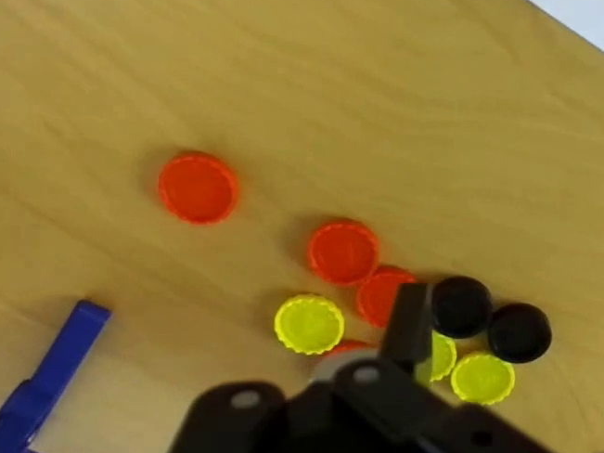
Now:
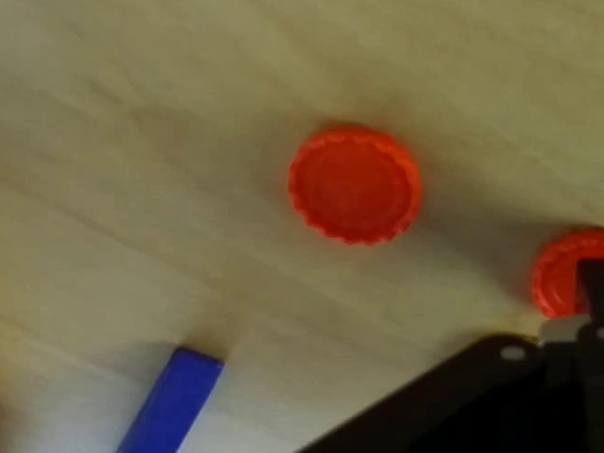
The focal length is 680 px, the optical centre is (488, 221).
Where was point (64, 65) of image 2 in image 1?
[31, 113]
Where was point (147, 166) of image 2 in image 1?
[74, 174]
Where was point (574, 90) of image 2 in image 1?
[321, 137]
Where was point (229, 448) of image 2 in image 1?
[113, 382]
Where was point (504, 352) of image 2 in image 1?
on the gripper
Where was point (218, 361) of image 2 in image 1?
[107, 310]
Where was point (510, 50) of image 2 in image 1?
[284, 114]
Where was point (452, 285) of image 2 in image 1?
[262, 256]
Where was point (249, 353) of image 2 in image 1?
[130, 304]
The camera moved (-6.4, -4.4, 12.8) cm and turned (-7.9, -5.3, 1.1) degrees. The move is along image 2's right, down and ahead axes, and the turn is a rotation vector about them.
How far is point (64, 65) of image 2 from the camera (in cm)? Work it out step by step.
Same point in image 1: (31, 113)
Lens distortion: small
Without the rotation = (31, 113) rotated by (7.9, 5.3, -1.1) degrees = (103, 31)
Parallax in x = 103 - 64 = 39 px
Pixels from centre = 103 - 488 = -385 px
Depth = (focal length * move right - pixels from centre * move ahead) / parallax = (680 * (-6.4) - (-385) * 12.8) / 39 = (-4352 - (-4928)) / 39 = 576 / 39 = 14.8 cm
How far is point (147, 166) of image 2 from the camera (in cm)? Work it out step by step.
Same point in image 1: (74, 174)
Lens distortion: small
Without the rotation = (74, 174) rotated by (7.9, 5.3, -1.1) degrees = (148, 90)
Parallax in y = 90 - 166 = -76 px
Pixels from centre = 90 - 221 = -131 px
Depth = (focal length * move down - pixels from centre * move ahead) / parallax = (680 * (-4.4) - (-131) * 12.8) / (-76) = (-2992 - (-1676.8)) / (-76) = -1315.2 / (-76) = 17.3 cm
